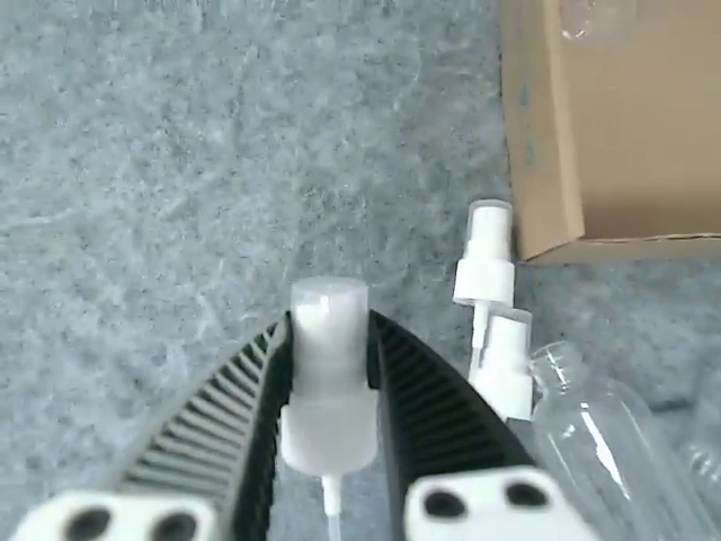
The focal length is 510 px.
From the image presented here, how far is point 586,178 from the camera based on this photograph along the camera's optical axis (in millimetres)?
215

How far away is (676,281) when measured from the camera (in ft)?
0.678

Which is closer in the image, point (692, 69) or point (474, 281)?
point (474, 281)

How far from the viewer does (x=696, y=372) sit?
202mm

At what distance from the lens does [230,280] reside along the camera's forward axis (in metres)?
0.208

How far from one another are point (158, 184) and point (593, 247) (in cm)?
17.3

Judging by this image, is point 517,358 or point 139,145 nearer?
point 517,358

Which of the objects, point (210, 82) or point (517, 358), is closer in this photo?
point (517, 358)

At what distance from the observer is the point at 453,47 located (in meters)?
0.228

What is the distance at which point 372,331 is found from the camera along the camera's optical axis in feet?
0.430

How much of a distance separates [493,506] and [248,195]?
17.1cm

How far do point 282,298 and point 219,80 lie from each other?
10.3 cm

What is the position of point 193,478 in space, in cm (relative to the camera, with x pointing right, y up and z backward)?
(-2.6, -3.3, -8.1)

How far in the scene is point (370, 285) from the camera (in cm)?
20.7

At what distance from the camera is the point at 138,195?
21.7cm

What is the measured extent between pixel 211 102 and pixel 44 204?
0.273 ft

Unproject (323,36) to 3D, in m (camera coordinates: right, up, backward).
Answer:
(-0.016, 0.107, -0.231)

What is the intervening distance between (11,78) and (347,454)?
228 mm

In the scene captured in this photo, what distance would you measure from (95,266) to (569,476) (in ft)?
0.676

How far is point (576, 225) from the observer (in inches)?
6.34

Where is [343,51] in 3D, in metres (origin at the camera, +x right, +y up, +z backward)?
(-0.007, 0.100, -0.229)
